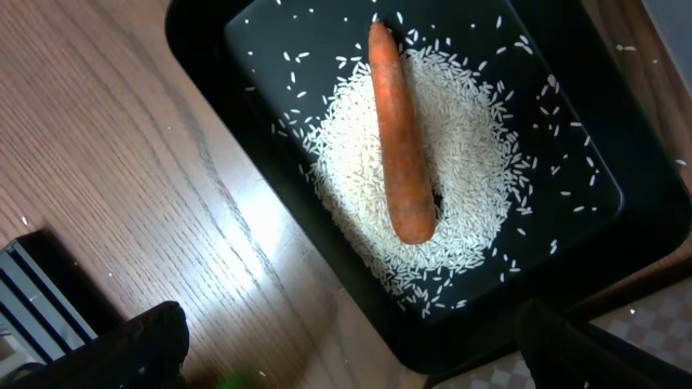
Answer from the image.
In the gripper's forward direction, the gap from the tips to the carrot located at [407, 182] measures 11.8 centimetres.
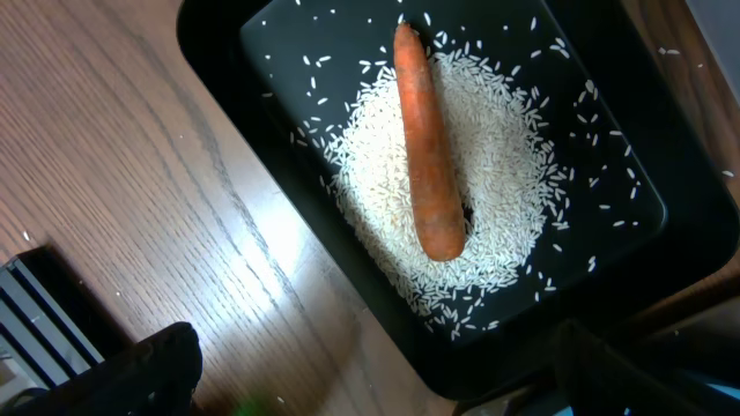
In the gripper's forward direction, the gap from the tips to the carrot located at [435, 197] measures 11.8 centimetres.
